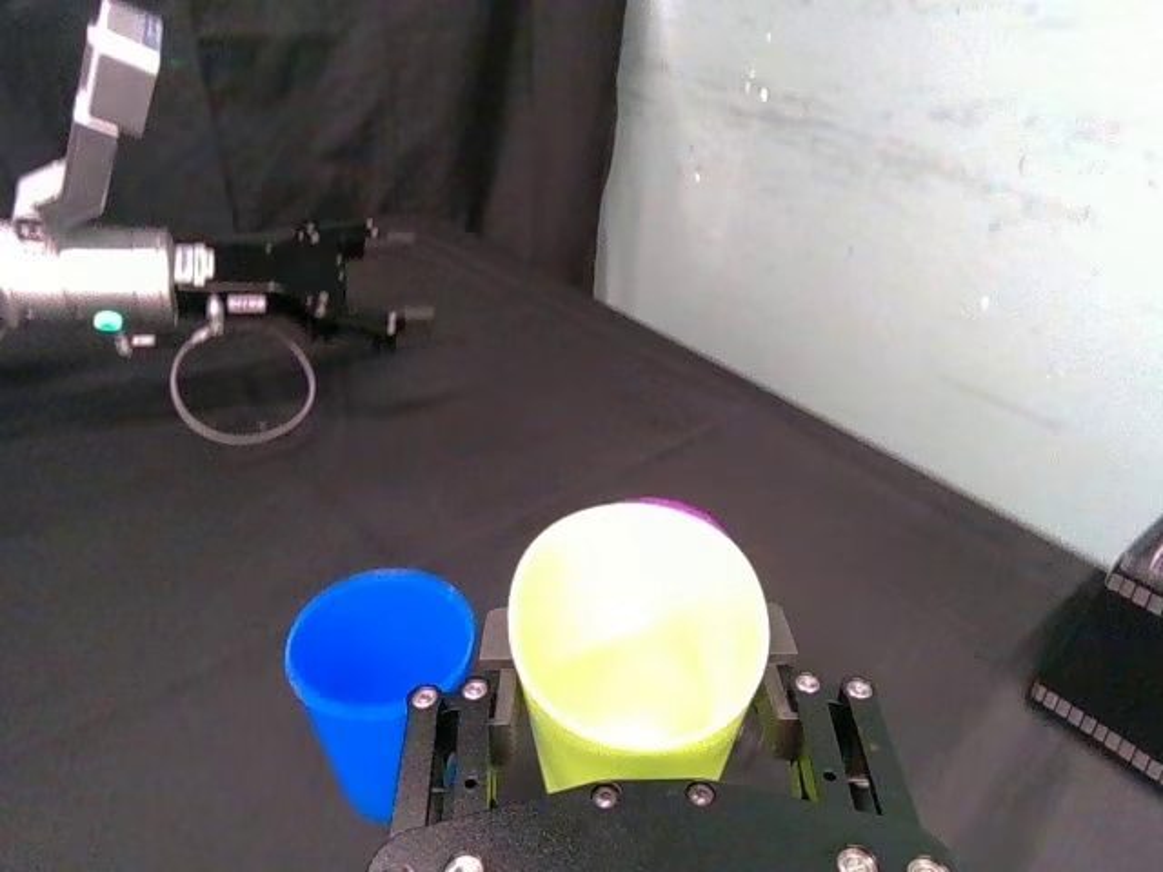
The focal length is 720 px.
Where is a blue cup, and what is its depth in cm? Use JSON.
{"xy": [373, 665], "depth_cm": 28.7}
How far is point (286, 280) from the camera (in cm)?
43.5
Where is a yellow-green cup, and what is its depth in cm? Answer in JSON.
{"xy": [636, 629], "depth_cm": 18.9}
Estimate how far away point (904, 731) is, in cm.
32.7
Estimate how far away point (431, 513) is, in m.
0.432
